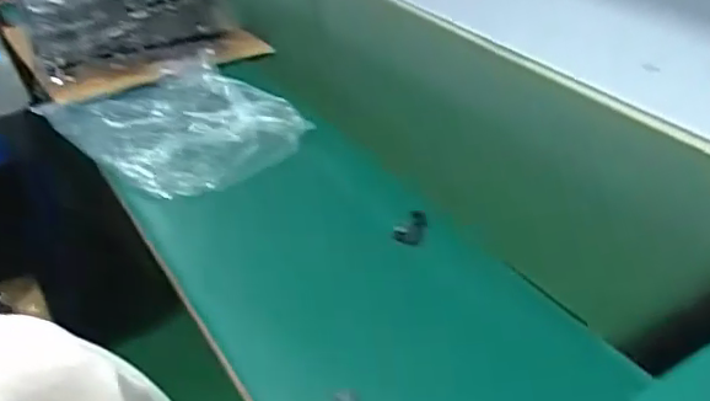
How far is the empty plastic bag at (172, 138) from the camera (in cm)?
116.1
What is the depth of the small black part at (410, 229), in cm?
95.0
